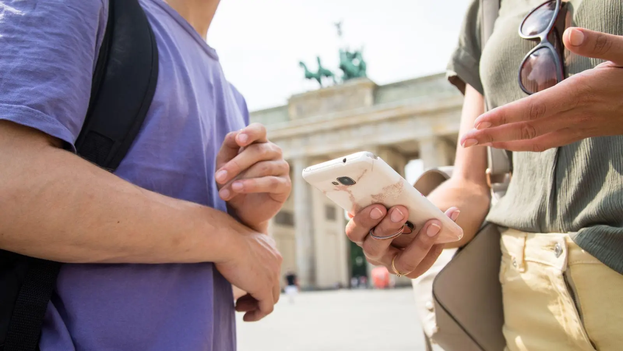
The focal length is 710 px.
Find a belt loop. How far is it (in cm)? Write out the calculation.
Pixel: (522, 254)
Edges: (521, 272), (525, 233)
Size in pixels = √((525 − 521)² + (272 − 233)²) = 39 px
Real size ≈ 4.1 cm
Depth = focal length × real size / size in pixels = 710 × 4.1 / 39 = 74.6 cm
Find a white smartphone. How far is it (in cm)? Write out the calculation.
Pixel: (376, 188)
Edges: (308, 167), (462, 230)
Size in pixels = √((462 − 308)² + (230 − 167)²) = 166 px
Real size ≈ 14.9 cm
Depth = focal length × real size / size in pixels = 710 × 14.9 / 166 = 63.7 cm
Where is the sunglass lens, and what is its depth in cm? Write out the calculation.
Pixel: (539, 70)
Edges: (529, 92), (549, 48)
Size in pixels = √((549 − 529)² + (92 − 48)²) = 48 px
Real size ≈ 4.8 cm
Depth = focal length × real size / size in pixels = 710 × 4.8 / 48 = 71.0 cm
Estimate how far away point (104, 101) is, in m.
0.626
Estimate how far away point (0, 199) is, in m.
0.535
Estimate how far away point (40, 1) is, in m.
0.591
